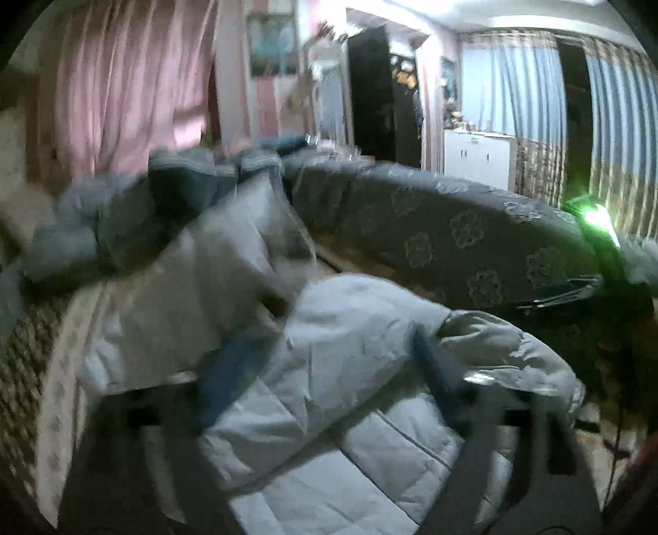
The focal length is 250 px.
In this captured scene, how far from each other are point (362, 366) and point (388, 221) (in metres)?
0.361

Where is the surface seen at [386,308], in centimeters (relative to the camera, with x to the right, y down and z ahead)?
(7.3, 5.5, 30.7)

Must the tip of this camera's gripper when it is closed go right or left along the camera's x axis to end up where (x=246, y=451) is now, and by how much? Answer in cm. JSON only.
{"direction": "left", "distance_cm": 7.3}

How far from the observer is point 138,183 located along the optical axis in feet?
2.553

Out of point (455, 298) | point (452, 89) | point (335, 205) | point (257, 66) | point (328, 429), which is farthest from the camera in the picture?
point (452, 89)

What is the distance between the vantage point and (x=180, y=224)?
0.821 metres

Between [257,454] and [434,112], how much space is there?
11.120 ft

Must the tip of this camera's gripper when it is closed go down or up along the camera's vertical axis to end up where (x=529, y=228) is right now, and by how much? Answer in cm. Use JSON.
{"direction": "up", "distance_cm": 8.6}

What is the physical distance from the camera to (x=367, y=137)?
218.4 cm

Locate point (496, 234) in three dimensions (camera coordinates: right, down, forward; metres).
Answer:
(0.254, -0.044, 0.322)

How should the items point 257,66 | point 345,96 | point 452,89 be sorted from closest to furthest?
point 257,66 → point 345,96 → point 452,89

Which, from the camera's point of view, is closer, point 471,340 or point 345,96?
point 471,340

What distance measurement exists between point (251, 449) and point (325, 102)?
7.445ft

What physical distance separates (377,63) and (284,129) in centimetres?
111.7

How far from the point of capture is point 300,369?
250 millimetres

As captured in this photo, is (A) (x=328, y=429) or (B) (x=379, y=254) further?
(B) (x=379, y=254)

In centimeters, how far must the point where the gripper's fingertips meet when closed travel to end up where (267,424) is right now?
14.4

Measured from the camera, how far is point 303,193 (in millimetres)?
922

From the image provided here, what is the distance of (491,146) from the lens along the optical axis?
2.239 meters

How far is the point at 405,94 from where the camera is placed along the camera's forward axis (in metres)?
1.944

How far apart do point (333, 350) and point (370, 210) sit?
41.3 cm

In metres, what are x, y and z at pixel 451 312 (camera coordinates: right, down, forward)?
(0.171, 0.068, 0.319)

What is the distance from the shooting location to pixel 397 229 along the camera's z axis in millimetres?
516

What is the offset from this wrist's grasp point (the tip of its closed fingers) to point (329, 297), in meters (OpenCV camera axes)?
(0.002, 0.009, 0.200)

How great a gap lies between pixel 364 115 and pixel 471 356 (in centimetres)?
238.0

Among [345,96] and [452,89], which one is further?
[452,89]

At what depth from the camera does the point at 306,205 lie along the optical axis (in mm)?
906
